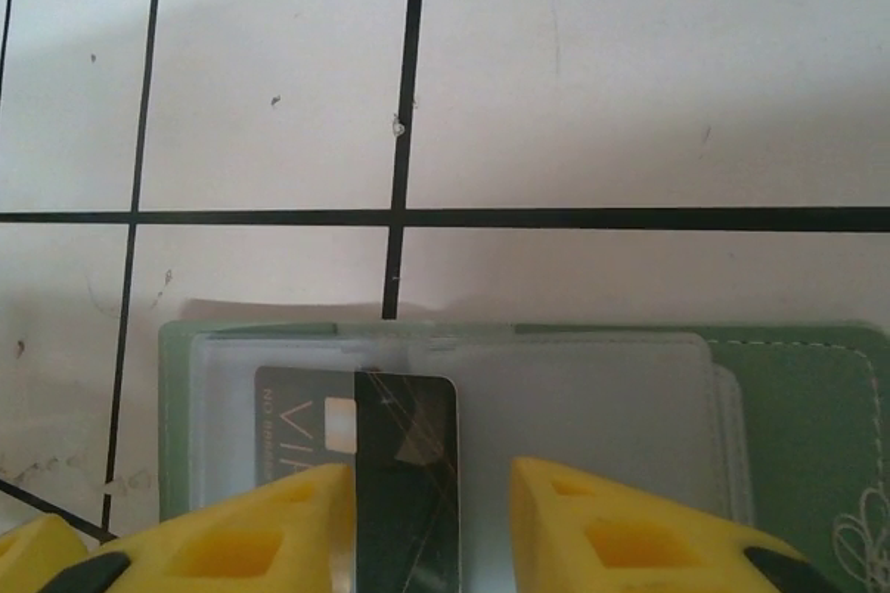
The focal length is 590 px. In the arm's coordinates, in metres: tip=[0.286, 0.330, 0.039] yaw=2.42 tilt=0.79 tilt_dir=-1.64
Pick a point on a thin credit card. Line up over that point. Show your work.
Thin credit card: at (385, 425)
Spot straight below the gripper: (494, 468)
Error right in the image ~ -0.024 m
Error up in the image ~ 0.007 m
Image right, in the arm's axes = (cos(yaw), sin(yaw)) = (cos(2.42), sin(2.42)) = (-0.751, 0.661)
Image up, in the arm's axes = (-sin(yaw), cos(yaw)) = (-0.661, -0.751)
Move = error right * image right + error up * image up = -0.024 * (-0.751, 0.661) + 0.007 * (-0.661, -0.751) = (0.013, -0.021) m
New position = tip + move = (0.286, 0.330) + (0.013, -0.021) = (0.299, 0.309) m
Length of the move = sqrt(0.013**2 + (-0.021)**2) = 0.025 m
Lined up already (within 0.02 m)? 0.025 >= 0.02, so no
